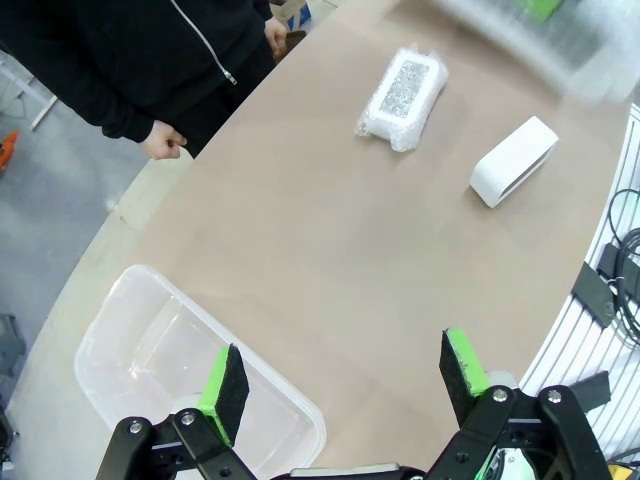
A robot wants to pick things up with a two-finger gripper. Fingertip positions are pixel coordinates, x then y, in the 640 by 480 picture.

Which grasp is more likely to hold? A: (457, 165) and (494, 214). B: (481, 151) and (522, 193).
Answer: B

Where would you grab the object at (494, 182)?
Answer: [[495, 144], [531, 180]]

